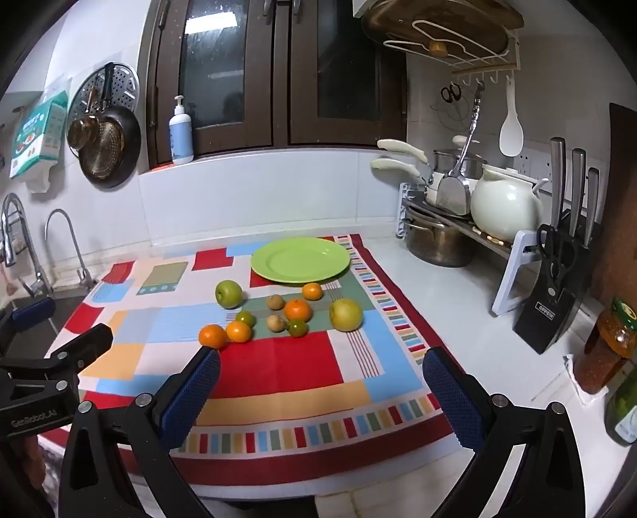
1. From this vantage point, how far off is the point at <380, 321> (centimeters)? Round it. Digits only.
38
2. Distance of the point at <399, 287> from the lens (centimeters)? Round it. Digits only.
47
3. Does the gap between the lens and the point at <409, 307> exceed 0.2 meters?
Yes.
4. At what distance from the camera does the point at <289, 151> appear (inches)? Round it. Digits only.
22
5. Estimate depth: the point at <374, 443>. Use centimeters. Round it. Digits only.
21
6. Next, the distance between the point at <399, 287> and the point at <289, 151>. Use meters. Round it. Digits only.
0.42
